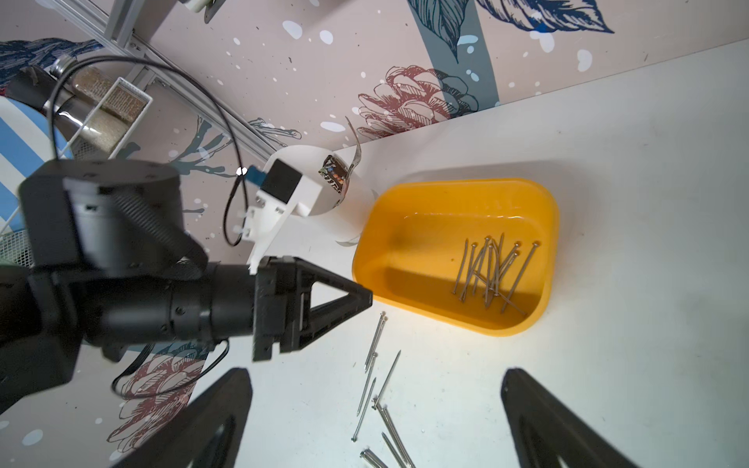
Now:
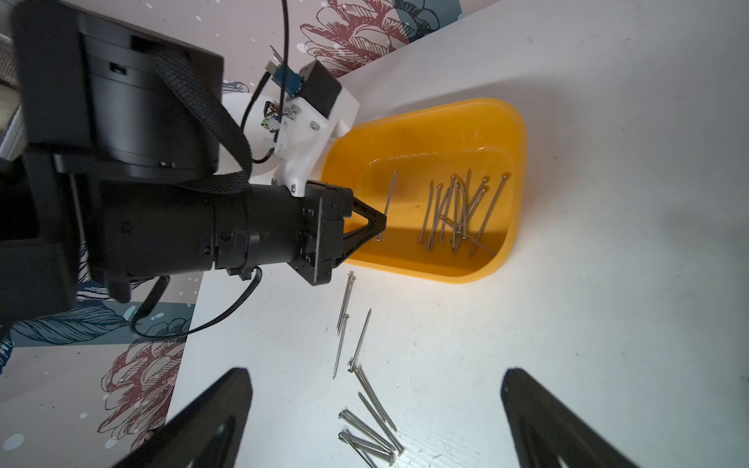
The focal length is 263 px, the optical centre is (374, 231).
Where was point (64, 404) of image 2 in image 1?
[86, 406]
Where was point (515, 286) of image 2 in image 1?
[544, 345]
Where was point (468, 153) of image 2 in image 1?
[501, 219]
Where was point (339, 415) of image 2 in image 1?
[361, 454]
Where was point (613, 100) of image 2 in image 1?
[634, 192]
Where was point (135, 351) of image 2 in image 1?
[158, 362]
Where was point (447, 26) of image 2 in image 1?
[485, 110]
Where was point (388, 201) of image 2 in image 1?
[424, 251]
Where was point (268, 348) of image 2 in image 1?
[291, 376]
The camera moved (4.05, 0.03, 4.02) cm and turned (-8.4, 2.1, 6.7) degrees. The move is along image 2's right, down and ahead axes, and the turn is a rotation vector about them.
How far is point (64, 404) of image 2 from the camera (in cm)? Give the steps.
In image 1: (86, 406)
Lens distortion: small, but non-square pixels can throw off triangulation
Depth by eye ≈ 49.9 cm
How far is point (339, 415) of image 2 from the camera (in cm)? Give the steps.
In image 1: (361, 454)
Lens distortion: small, but non-square pixels can throw off triangulation
Depth by eye ≈ 31.9 cm
